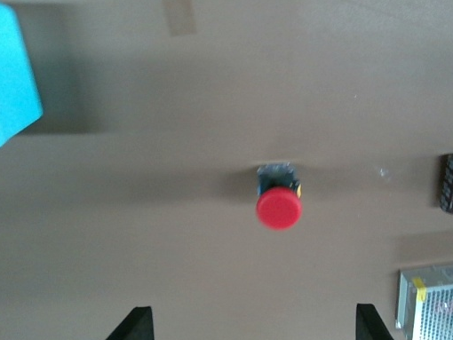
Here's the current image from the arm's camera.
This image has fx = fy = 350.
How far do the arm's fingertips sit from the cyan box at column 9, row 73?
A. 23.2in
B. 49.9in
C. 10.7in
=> C
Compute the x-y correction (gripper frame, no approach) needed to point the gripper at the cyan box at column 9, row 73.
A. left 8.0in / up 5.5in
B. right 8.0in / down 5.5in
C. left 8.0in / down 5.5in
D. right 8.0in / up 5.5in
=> A
